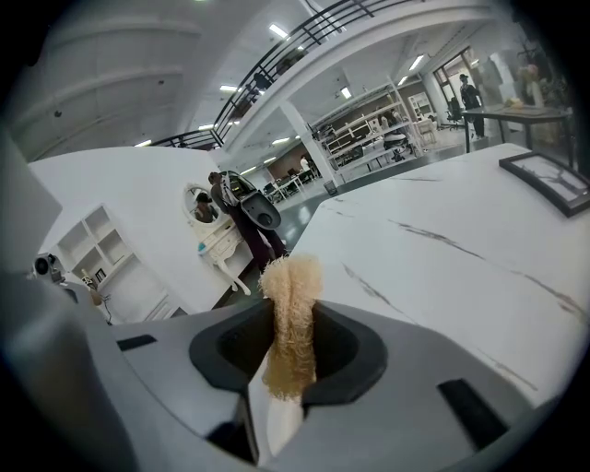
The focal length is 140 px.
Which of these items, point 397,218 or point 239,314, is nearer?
point 239,314

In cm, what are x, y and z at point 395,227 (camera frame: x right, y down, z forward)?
(17.9, -0.8, 21.2)

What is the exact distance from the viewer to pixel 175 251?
1.439 meters

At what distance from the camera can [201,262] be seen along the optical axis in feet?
5.552

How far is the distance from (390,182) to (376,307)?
360 millimetres

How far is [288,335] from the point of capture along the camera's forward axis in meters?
0.083

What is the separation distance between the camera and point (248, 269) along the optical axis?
2235 mm

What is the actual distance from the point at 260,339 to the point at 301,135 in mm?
3555

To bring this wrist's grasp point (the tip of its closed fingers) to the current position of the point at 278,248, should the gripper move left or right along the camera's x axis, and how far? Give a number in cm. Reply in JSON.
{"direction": "left", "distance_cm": 18.2}

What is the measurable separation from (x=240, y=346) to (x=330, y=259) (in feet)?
0.694

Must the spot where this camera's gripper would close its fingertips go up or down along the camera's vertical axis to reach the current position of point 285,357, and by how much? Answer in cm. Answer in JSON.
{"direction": "down", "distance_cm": 3.8}

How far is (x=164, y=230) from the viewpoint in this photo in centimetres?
136.9

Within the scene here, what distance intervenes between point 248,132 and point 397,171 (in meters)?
3.924

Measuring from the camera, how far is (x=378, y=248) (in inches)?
7.99

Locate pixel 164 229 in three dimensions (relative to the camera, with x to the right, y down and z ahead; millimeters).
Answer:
(-1604, -35, 1371)

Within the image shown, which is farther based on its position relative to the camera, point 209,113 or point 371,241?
point 209,113

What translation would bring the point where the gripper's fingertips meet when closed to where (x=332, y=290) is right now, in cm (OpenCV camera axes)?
(6.4, 3.4, 8.5)

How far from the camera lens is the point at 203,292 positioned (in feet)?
5.256

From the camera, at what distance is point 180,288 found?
1.375 meters

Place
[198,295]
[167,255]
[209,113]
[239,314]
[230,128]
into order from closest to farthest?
[239,314], [167,255], [198,295], [230,128], [209,113]

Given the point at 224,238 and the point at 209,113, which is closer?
the point at 224,238

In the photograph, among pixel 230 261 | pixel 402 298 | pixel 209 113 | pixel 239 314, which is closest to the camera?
pixel 239 314

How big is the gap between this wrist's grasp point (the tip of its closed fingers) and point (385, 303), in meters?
0.119

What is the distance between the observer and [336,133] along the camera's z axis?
2538 mm

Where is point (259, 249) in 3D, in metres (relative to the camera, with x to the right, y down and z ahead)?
(-0.407, 0.209, 1.635)

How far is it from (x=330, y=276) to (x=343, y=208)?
0.229 metres

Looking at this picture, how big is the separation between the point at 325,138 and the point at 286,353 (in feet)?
11.388
